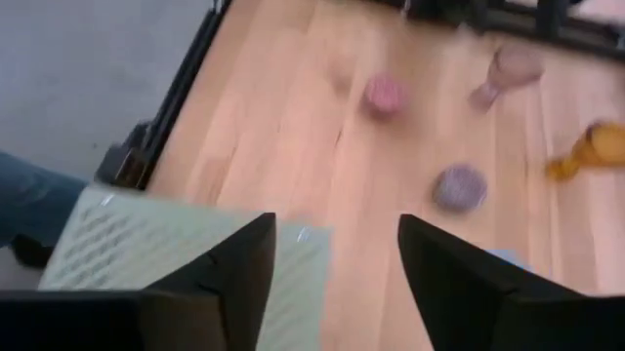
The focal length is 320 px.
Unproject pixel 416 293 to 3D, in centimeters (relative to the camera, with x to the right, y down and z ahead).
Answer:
(3.1, 3.5, 9.3)

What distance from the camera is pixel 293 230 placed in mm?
273

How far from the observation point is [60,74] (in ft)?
4.617

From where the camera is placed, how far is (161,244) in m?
0.259

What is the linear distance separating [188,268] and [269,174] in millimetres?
372

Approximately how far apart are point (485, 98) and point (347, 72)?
225 millimetres

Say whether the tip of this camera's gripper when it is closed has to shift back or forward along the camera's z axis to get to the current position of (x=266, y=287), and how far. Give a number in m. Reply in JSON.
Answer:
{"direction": "back", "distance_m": 0.018}

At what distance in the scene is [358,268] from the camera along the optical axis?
1.317 ft

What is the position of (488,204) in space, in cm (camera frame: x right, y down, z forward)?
(25.4, 4.3, 45.1)

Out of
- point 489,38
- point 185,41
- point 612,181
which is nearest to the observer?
point 612,181

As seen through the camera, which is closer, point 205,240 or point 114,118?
point 205,240

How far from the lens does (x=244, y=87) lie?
486 millimetres

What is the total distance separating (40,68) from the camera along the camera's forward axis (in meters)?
1.408

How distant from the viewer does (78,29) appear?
1505 millimetres

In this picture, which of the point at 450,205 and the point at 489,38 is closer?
the point at 450,205

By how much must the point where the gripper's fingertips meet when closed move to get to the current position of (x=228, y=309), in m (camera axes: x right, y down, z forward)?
(-0.027, 0.008, -0.047)

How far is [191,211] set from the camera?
272 mm

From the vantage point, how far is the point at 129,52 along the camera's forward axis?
148.7 centimetres

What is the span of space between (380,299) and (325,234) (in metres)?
0.171

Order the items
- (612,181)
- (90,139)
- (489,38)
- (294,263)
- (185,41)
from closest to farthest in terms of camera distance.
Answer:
(294,263), (612,181), (489,38), (90,139), (185,41)

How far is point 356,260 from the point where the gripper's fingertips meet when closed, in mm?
313

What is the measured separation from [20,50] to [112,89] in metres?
0.470

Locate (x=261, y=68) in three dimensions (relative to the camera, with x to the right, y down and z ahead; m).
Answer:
(-0.079, -0.167, 0.501)

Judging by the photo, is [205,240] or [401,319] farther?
[401,319]

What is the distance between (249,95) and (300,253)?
0.297 metres

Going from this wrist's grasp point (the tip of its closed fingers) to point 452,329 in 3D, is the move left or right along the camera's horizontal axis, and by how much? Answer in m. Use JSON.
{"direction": "right", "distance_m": 0.023}

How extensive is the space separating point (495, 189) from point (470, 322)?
0.458 meters
